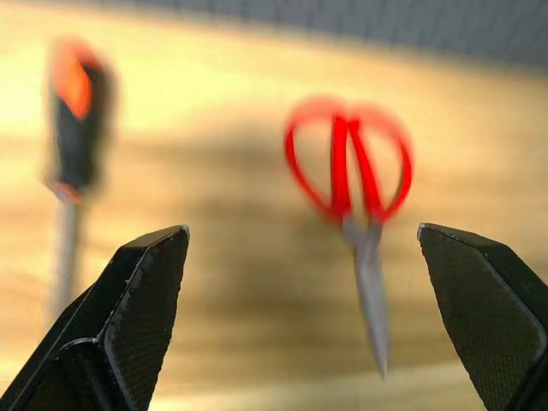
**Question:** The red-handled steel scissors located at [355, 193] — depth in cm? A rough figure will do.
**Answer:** about 21 centimetres

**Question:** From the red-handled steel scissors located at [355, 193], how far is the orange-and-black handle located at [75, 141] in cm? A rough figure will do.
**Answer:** about 16 centimetres

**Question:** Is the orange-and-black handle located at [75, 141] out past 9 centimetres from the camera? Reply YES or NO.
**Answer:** YES

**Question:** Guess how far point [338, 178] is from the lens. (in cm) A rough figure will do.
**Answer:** about 21 centimetres

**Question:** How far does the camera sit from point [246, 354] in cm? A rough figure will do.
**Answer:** about 16 centimetres

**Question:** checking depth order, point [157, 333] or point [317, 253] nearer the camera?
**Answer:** point [157, 333]

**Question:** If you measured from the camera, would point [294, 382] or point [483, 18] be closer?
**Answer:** point [294, 382]

